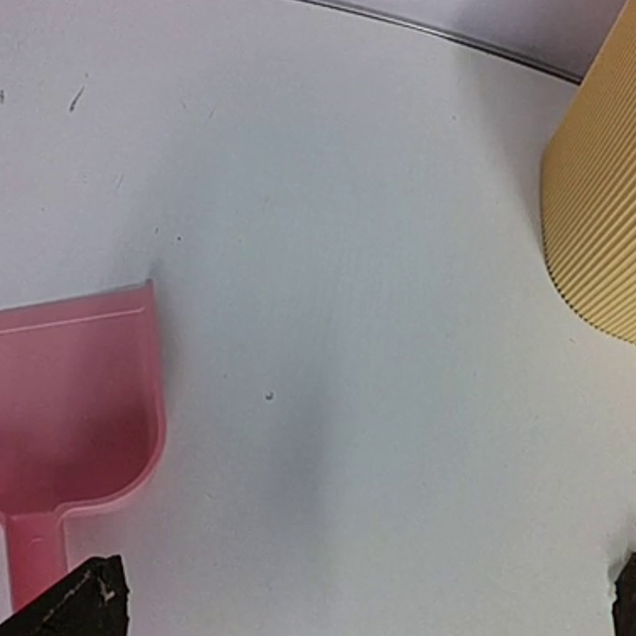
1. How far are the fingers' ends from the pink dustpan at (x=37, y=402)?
~24.1 cm
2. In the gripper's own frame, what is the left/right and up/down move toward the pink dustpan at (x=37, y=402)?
left by 17.3 cm, then down by 7.0 cm
